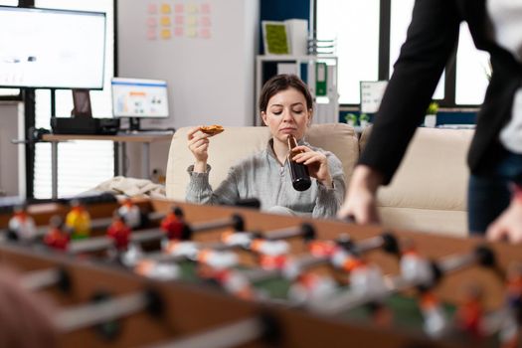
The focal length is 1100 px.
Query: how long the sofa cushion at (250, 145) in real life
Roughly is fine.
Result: ~0.8 meters
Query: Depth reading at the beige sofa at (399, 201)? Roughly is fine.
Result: ~4.7 meters
